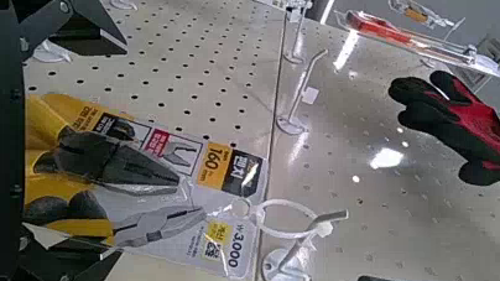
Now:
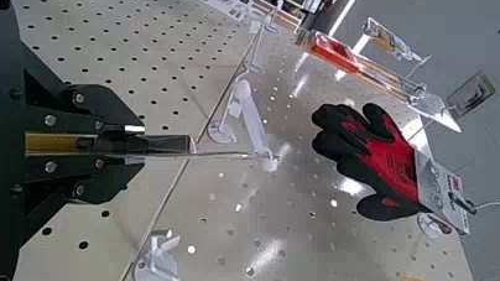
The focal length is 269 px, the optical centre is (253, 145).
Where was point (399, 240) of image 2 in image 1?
[492, 206]
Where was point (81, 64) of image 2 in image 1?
[140, 78]
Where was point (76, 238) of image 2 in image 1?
hidden
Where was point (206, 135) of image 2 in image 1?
[277, 129]
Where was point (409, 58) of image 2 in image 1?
[442, 25]
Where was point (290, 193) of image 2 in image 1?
[375, 174]
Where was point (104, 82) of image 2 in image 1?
[166, 91]
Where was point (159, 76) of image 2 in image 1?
[213, 78]
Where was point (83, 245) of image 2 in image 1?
hidden
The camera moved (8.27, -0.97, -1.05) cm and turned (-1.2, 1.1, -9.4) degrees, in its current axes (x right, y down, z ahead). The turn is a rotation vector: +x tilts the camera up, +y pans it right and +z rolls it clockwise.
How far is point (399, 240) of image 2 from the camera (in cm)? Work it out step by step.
In image 1: (492, 206)
Lens distortion: small
Corrected for the turn = (492, 206) rotated by (1.2, -1.1, 9.4) degrees = (469, 236)
Parallax in x = 469 − 399 = 70 px
Pixels from centre = 469 − 253 = 216 px
Depth = (focal length × move right − pixels from centre × move ahead) ÷ parallax = (269 × 8.27 − 216 × (-1.05)) ÷ 70 = (2224.63 − (-226.8)) ÷ 70 = 2451.43 ÷ 70 = 35.0 cm
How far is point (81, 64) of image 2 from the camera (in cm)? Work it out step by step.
In image 1: (140, 78)
Lens distortion: small
Corrected for the turn = (140, 78) rotated by (1.2, -1.1, 9.4) degrees = (146, 53)
Parallax in x = 146 − 81 = 65 px
Pixels from centre = 146 − 253 = -107 px
Depth = (focal length × move right − pixels from centre × move ahead) ÷ parallax = (269 × 8.27 − (-107) × (-1.05)) ÷ 65 = (2224.63 − 112.35) ÷ 65 = 2112.28 ÷ 65 = 32.5 cm
